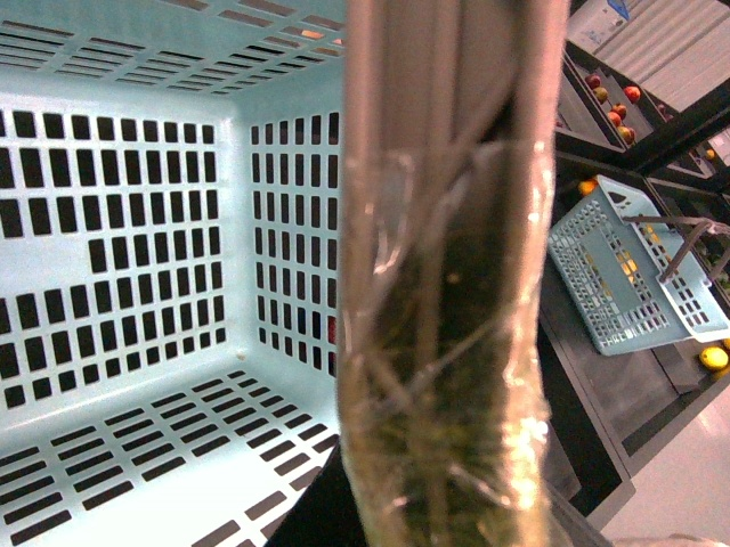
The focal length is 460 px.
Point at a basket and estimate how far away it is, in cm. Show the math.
Location: (611, 261)
Opposite edges: (592, 192), (667, 343)
Apparent size = sqrt((667 - 592)**2 + (343 - 192)**2) = 169 px
Actual size ~ 36.3 cm
Distance from the camera = focal length * actual size / apparent size = 460 * 36.3 / 169 = 98.8 cm
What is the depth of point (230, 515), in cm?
22.7
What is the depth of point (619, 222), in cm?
99.0
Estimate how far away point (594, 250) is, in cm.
104.4
